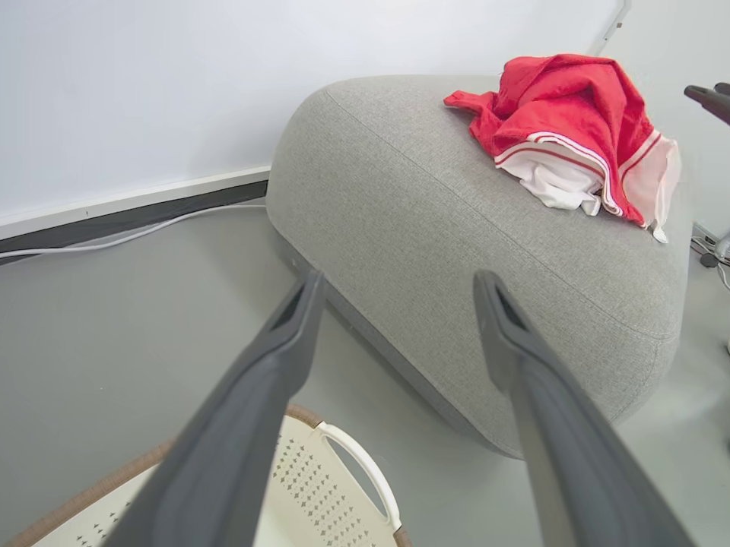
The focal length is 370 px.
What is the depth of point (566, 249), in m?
0.346
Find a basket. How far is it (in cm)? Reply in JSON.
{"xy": [320, 513], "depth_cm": 34.7}
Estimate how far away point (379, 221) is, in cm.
40.4
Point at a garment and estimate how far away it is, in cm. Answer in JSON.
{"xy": [563, 130], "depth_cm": 36.8}
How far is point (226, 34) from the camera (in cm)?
45.2
